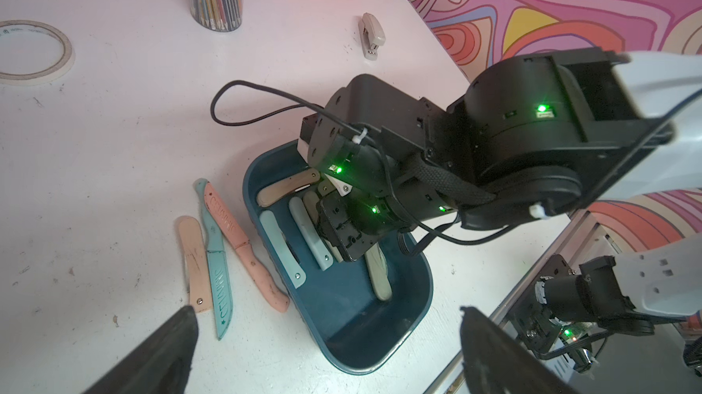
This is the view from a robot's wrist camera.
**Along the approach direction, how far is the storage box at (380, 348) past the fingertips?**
Roughly 103mm.

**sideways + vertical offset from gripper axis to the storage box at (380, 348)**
It's 58mm to the right and 185mm down.

